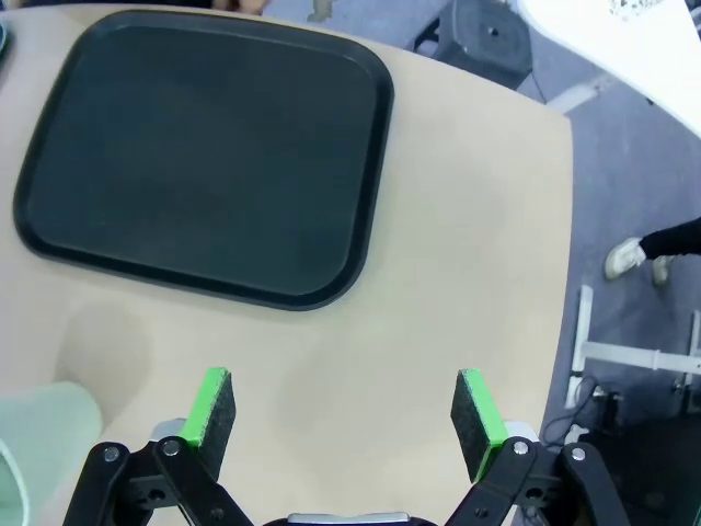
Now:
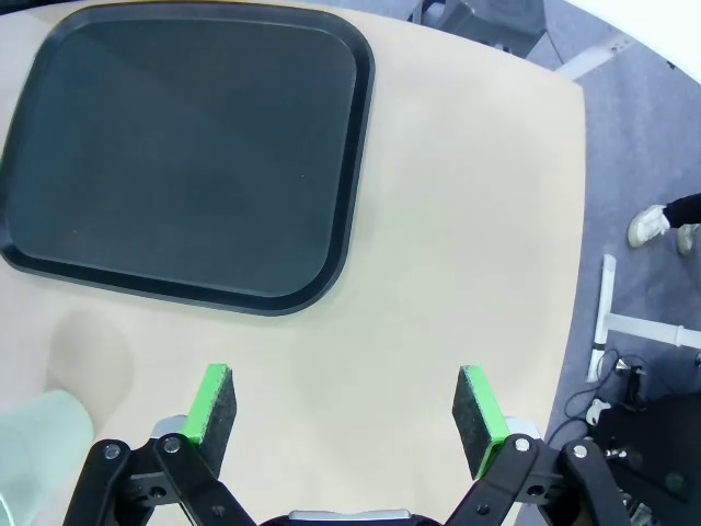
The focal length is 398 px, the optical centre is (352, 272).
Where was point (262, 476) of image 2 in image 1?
[272, 471]
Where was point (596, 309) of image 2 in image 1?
[573, 338]
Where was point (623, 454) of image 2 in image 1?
hidden
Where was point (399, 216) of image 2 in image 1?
[409, 227]
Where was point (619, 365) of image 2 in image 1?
[596, 392]
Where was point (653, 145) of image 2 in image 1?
[630, 180]
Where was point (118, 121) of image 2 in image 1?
[152, 121]
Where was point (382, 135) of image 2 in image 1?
[396, 154]
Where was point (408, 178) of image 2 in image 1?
[418, 193]
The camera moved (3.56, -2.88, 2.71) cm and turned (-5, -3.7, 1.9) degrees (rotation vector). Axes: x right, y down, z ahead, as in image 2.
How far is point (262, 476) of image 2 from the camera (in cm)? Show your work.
Same point in image 1: (272, 471)
Lens distortion: too large to triangulate
Depth by eye ≈ 32.0 cm
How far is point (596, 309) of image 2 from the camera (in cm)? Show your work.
Same point in image 1: (573, 338)
Lens distortion: too large to triangulate
Depth by eye ≈ 130.9 cm
